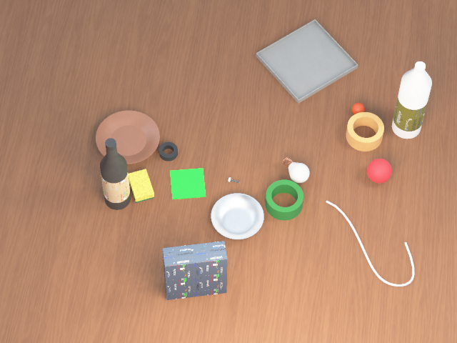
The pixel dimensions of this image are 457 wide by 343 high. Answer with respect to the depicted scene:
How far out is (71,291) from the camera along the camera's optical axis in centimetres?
358.7

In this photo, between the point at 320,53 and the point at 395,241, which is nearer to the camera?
the point at 395,241

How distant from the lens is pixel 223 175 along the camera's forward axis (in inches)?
149.27

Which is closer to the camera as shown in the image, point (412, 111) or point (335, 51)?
point (412, 111)

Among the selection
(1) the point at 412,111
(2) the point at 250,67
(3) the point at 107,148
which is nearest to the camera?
(3) the point at 107,148

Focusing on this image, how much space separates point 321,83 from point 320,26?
0.21 meters

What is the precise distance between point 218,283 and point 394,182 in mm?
639

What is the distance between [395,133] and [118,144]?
836 millimetres

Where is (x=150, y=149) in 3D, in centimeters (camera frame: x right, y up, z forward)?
(-23.3, 6.5, 381.7)

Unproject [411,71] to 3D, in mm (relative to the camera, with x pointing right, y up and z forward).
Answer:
(521, 284, 3654)

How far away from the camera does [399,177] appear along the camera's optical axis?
149.35 inches

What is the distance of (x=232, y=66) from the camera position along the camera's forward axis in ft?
13.12

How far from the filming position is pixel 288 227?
3.70 metres

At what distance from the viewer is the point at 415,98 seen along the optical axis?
3.68m

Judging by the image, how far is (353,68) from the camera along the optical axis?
13.076ft

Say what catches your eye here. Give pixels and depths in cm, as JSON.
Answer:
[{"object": "ball", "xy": [379, 171], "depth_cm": 372.7}, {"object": "sponge", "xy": [141, 186], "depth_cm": 373.7}]

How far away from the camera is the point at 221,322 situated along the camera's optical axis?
3543mm

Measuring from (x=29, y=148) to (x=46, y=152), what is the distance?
0.05 meters
